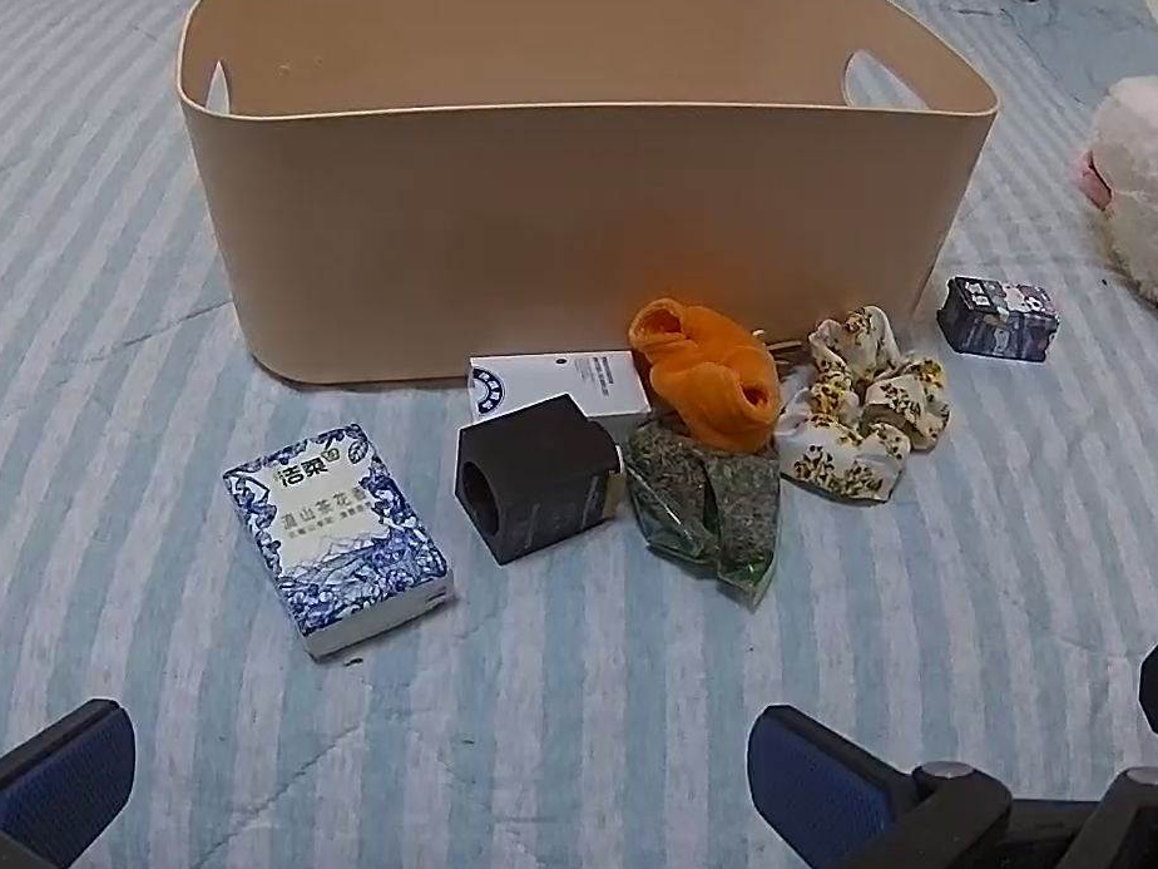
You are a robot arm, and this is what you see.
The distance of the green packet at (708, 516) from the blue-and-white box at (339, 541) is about 0.112 m.
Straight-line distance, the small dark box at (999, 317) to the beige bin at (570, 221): 0.210 m.
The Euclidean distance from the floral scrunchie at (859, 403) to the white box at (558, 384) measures 0.112 m.
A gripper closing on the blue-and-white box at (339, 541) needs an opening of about 0.047 m.
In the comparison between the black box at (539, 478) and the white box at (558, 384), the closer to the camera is the black box.
